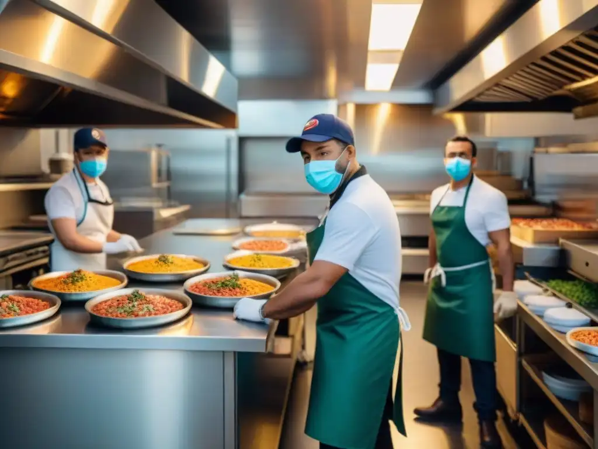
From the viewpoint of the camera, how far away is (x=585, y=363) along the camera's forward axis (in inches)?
78.8

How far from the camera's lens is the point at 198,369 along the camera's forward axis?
175cm

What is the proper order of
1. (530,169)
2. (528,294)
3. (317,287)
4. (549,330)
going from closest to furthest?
1. (317,287)
2. (549,330)
3. (528,294)
4. (530,169)

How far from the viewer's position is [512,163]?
6.78 meters

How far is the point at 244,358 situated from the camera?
2004 mm

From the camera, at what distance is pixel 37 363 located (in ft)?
5.81

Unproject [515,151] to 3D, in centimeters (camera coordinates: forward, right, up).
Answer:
(676, 261, 87)

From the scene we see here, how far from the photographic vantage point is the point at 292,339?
10.9ft

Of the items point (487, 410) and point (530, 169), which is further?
point (530, 169)

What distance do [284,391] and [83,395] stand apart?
1.35 meters

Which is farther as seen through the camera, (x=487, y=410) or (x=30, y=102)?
(x=30, y=102)

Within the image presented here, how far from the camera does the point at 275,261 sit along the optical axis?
2.92m

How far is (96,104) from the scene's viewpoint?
12.2 feet

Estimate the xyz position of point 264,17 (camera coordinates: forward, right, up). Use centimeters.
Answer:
(307, -19, 113)

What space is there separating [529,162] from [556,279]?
11.2 ft

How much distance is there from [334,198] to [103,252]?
5.58ft

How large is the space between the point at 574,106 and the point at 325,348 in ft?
7.93

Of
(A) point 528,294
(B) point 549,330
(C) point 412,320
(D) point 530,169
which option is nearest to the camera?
(B) point 549,330

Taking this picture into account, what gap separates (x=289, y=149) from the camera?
2.24 meters

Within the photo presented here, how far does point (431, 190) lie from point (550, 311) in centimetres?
470

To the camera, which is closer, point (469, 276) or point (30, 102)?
point (469, 276)

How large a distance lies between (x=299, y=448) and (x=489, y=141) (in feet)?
17.0

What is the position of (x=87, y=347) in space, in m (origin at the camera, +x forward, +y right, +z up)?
(1.73, -0.65, -0.38)
